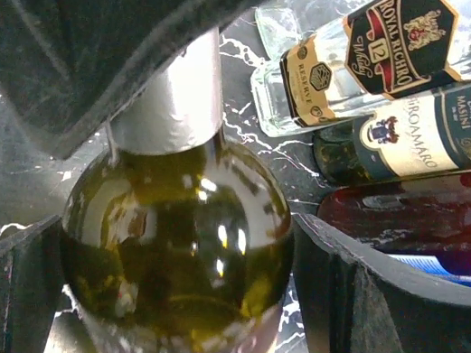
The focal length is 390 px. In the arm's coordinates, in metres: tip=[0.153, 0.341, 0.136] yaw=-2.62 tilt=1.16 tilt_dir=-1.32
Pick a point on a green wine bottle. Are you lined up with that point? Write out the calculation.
Green wine bottle: at (176, 248)
Spot straight below the gripper: (181, 221)
Gap right in the image ≈ -0.026 m
Gap up in the image ≈ -0.011 m
Image right, in the arm's axes = (cos(yaw), sin(yaw)) = (cos(-2.62), sin(-2.62)) = (-0.867, -0.498)
Image up, in the arm's axes = (-sin(yaw), cos(yaw)) = (0.498, -0.867)
Move = gap right × image right + gap up × image up = -0.026 × (-0.867, -0.498) + (-0.011) × (0.498, -0.867) = (0.017, 0.022) m
Goal = tip + move = (0.153, 0.341) + (0.017, 0.022) = (0.170, 0.363) m
Distance to move = √(0.017² + 0.022²) = 0.028 m
Lined up (within 0.02 m)? 0.028 ≥ 0.02, so no
